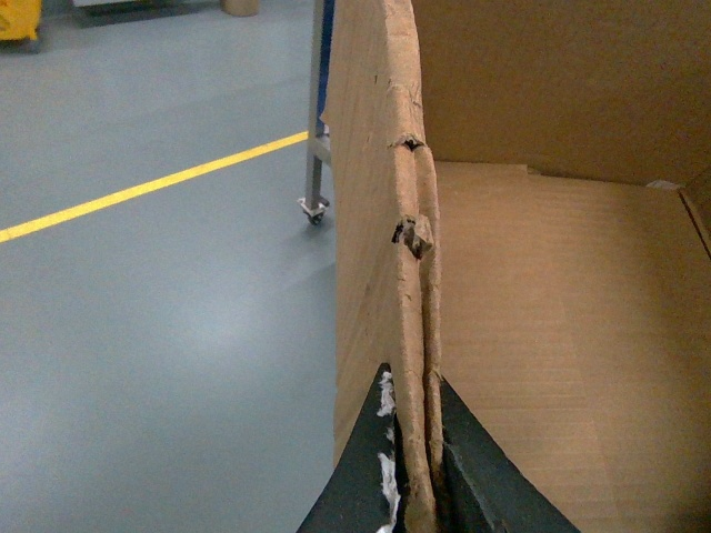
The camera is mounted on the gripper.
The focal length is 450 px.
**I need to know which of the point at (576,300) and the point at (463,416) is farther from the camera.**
point at (576,300)

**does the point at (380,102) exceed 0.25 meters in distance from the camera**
no

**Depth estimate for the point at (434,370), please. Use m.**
0.079

